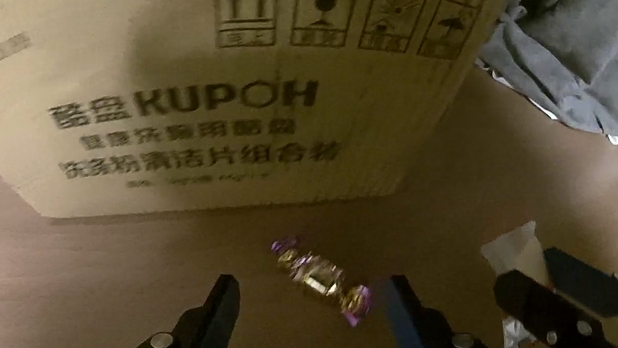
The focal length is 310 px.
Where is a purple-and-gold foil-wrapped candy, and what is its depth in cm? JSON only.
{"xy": [313, 272], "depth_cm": 14.4}
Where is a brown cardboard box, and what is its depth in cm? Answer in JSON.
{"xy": [237, 46], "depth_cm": 8.3}
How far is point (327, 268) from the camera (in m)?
0.144
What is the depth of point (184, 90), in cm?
9.4
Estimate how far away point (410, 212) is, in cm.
18.9
